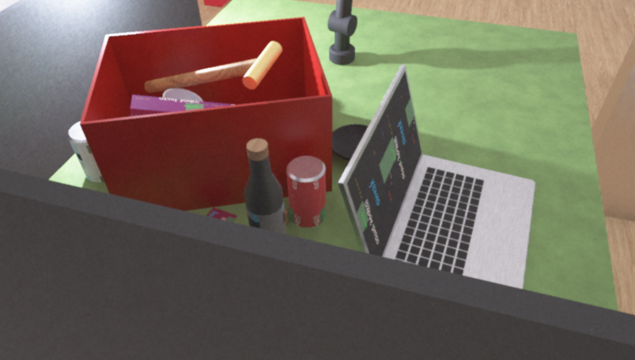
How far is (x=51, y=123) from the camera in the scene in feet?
3.933

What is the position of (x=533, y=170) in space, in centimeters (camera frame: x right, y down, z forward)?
(43.7, -1.9, 99.2)

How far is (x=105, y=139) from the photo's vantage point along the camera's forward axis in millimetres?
789

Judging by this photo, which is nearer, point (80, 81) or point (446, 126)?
point (446, 126)

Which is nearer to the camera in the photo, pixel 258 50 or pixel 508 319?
pixel 508 319

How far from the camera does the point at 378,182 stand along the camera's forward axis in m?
0.790

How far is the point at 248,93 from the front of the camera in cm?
111.9

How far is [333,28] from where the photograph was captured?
49.19 inches

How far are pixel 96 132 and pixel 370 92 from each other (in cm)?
65.9

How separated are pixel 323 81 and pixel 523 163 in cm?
46.4

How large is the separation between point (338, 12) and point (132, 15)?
61.5 cm

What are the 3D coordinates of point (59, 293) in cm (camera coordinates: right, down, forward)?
(-23.1, 10.2, 44.1)

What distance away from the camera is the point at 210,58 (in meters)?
1.044

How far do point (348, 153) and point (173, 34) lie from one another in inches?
16.95

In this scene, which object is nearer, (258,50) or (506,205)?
(506,205)

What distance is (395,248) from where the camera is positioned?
2.751ft

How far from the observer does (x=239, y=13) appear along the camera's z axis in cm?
154.1
